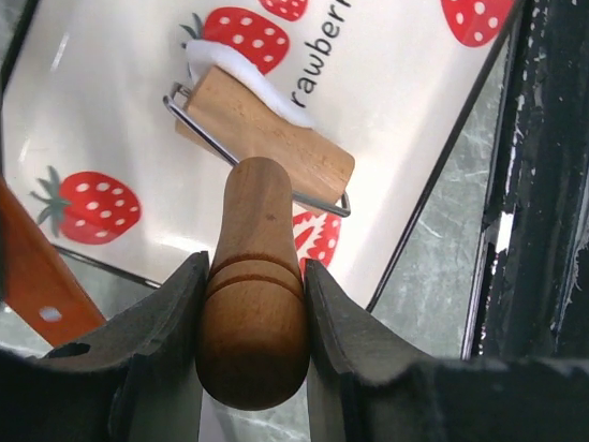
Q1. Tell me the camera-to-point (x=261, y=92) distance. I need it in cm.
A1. about 23.8 centimetres

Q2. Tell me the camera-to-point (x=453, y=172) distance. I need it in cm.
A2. about 32.9 centimetres

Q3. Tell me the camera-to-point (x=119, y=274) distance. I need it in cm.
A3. about 28.9 centimetres

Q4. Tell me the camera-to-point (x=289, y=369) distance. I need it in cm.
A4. about 3.3 centimetres

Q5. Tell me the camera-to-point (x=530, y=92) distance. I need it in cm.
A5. about 32.6 centimetres

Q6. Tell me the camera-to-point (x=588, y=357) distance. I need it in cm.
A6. about 38.3 centimetres

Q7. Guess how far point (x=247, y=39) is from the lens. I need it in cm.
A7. about 28.4 centimetres

